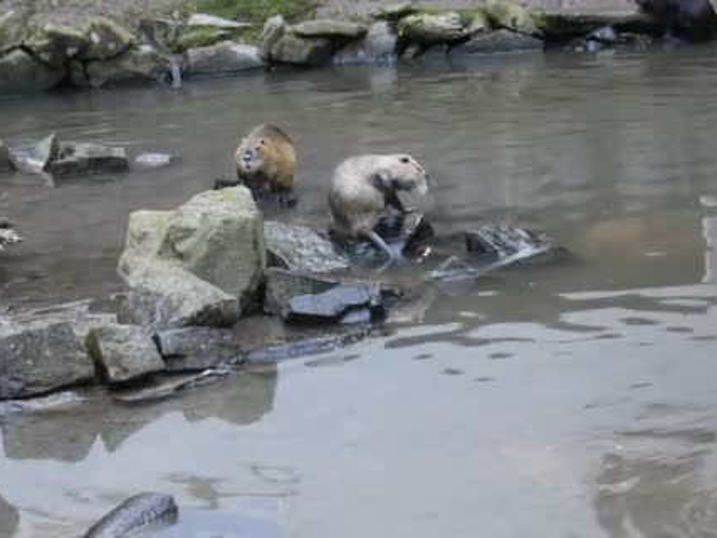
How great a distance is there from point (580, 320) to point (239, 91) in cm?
967

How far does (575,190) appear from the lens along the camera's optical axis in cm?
886

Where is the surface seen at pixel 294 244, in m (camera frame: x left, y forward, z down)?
(0.36, 7.61, -0.14)

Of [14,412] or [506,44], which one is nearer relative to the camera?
[14,412]

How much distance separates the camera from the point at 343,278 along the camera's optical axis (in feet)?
23.7

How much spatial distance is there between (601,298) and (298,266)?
5.64 feet

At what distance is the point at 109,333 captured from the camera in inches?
232

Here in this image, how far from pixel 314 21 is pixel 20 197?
8.18 meters

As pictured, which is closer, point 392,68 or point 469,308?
point 469,308

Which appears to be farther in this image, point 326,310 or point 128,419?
point 326,310

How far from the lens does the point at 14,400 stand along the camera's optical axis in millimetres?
5715

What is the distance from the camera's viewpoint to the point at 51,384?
5.76m

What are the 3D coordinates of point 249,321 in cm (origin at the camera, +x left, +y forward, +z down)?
(54, 667, 26)

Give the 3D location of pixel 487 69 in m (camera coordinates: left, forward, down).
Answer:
(-1.49, 15.64, -2.30)

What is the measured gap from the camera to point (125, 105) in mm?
15231

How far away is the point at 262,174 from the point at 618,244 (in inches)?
111

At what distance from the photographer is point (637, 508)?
14.1 ft

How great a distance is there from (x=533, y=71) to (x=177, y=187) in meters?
6.32

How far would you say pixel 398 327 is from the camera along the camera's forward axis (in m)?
6.42

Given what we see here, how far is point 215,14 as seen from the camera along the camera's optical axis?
18637mm

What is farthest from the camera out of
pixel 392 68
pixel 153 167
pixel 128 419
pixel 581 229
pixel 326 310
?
pixel 392 68

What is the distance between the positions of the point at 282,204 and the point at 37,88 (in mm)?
8415

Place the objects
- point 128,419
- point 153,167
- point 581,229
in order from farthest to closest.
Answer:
point 153,167
point 581,229
point 128,419
